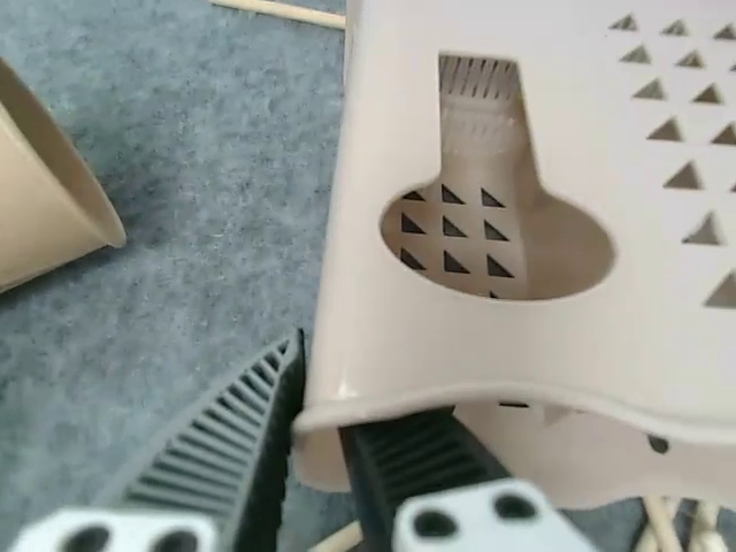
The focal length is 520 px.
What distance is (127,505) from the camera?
0.077 m

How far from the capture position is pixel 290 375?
115 mm

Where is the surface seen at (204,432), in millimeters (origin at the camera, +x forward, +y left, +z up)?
(94, 28, -29)

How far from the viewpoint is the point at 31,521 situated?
165 millimetres

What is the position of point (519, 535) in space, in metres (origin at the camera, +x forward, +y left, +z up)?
(0.069, -0.021, -0.035)

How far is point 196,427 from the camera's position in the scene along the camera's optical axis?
0.096m

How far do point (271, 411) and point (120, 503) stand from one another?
0.100 ft

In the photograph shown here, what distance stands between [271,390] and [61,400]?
116 mm

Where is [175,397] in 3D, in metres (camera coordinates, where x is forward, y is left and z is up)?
(0.186, 0.065, -0.045)

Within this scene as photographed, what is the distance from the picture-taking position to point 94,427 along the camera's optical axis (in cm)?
18.0

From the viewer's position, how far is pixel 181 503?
0.260 feet

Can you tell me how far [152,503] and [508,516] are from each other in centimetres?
5.2

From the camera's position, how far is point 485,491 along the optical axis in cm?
7.6

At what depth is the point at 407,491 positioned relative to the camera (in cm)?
8.1

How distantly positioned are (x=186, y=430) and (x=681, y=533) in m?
0.166

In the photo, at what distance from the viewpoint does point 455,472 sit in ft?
0.276
